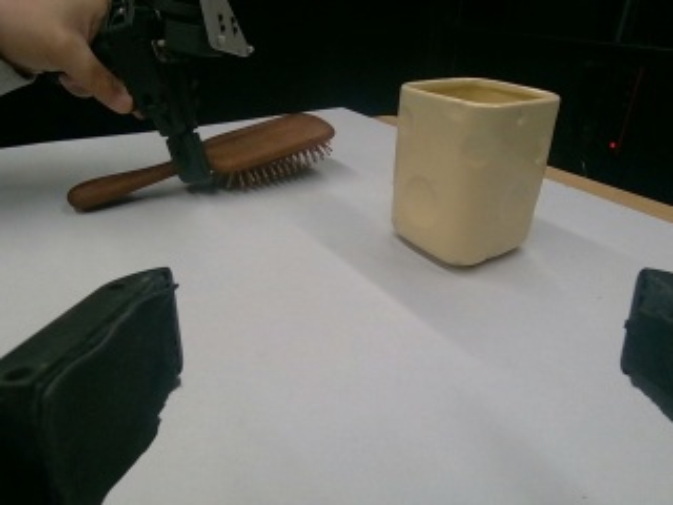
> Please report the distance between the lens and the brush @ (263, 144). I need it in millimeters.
425 mm.
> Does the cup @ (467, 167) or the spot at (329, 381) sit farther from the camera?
The cup @ (467, 167).
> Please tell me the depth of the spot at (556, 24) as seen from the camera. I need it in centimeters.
132.4 cm.
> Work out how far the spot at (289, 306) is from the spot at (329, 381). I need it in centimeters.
6.6 cm.
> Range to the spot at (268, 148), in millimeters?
418 mm.
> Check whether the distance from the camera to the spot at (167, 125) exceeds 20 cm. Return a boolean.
True
